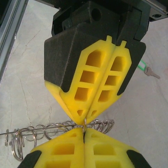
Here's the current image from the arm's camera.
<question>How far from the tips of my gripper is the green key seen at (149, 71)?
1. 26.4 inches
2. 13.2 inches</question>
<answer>2</answer>
